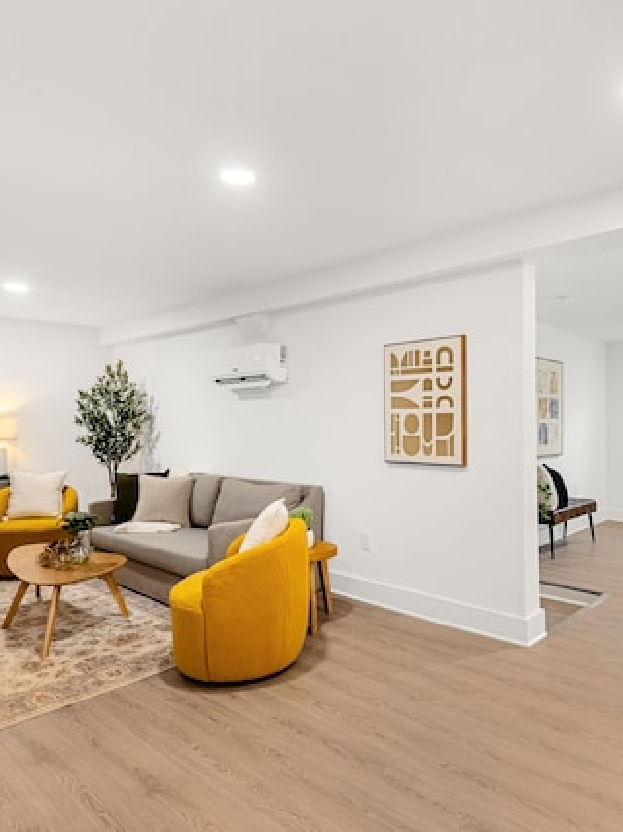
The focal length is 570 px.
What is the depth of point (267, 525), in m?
3.020
